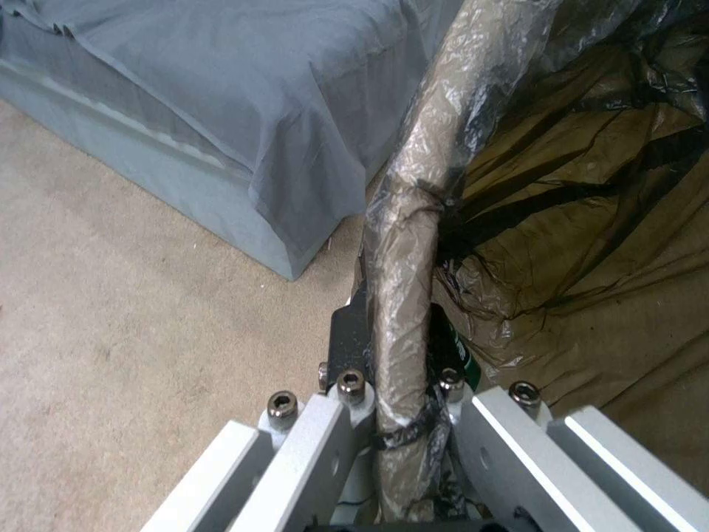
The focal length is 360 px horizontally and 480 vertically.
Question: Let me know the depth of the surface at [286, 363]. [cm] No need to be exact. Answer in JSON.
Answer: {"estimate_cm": 52}

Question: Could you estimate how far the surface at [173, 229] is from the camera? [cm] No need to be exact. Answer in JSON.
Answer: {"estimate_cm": 71}

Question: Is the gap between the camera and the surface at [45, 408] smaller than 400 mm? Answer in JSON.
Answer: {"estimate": false}

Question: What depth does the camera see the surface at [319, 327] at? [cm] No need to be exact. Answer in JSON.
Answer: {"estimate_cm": 55}

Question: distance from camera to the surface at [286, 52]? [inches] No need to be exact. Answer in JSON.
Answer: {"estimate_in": 17}

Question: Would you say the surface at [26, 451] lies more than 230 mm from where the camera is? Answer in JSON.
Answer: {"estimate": true}

